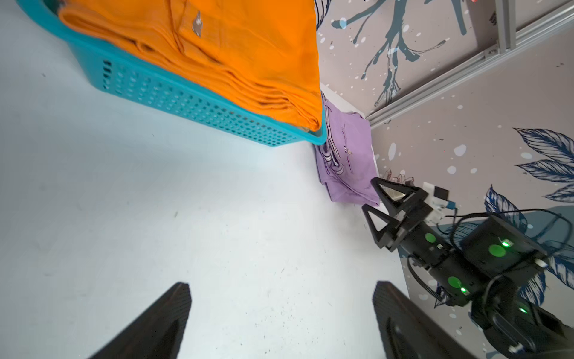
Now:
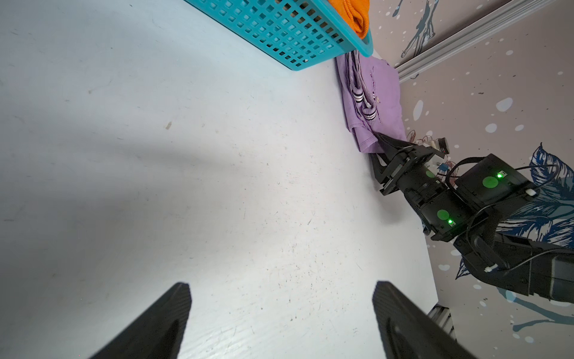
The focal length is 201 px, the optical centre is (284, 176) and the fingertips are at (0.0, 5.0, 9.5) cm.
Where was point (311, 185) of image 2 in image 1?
[285, 238]
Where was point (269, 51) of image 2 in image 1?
[250, 139]
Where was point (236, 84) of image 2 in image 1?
[224, 170]
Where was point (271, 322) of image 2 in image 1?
[249, 355]
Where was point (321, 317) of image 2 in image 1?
[292, 350]
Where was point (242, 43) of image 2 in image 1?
[230, 136]
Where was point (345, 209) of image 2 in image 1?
[316, 253]
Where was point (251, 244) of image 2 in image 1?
[234, 294]
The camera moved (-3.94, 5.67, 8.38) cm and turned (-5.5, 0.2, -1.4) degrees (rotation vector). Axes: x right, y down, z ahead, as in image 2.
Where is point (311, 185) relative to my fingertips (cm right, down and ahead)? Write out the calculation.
Match in image 1: (285, 238)
Lens distortion: small, but non-square pixels can throw off triangulation
Depth by eye ≈ 28.0 cm
Right of the camera = (x - centre x) · depth / focal length = (311 - 284) · 28.0 / 201 = 3.8 cm
Down from the camera = (y - centre y) · depth / focal length = (185 - 176) · 28.0 / 201 = 1.3 cm
From the fingertips = (right, down, depth) - fingertips = (3.8, 1.3, 28.0) - (0.0, 5.0, 9.5) = (3.8, -3.7, 18.5) cm
Between the fingers? no
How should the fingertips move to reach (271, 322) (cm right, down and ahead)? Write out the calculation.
Match in image 1: (249, 355)
Lens distortion: small
Corrected for the turn = (249, 355) rotated by (5.5, -0.2, 1.4) degrees = (247, 322)
Parallax in x = 247 - 271 = -24 px
Pixels from centre = 247 - 284 = -37 px
Depth = (focal length · move right - pixels from centre · move ahead) / parallax = (201 · (-3.94) - (-37) · 8.38) / (-24) = (-791.94 - (-310.06)) / (-24) = -481.88 / (-24) = 20.1 cm
Right of the camera ≈ -1.3 cm
Down from the camera ≈ 13.8 cm
From the fingertips = (right, down, depth) - fingertips = (-1.3, 13.8, 20.1) - (0.0, 5.0, 9.5) = (-1.3, 8.8, 10.6) cm
Between the fingers? no
